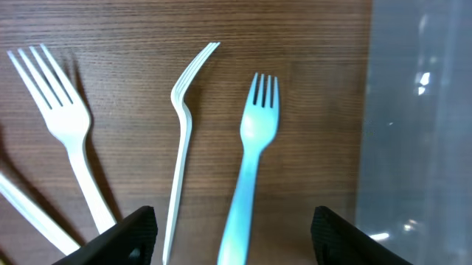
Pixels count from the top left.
- right or left: the white plastic fork at 61,106 position relative to gripper in the photo?
- left
- For the blue fork at 259,121, the stationary target, which direction must the white plastic fork at 61,106 be moved horizontally in the image?
- right
- Considering only up and down in the image, which one takes the gripper away from the white plastic fork at 61,106?
- down
